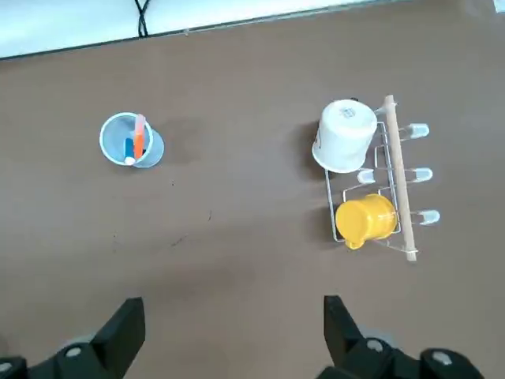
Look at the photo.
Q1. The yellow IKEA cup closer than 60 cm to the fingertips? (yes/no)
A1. yes

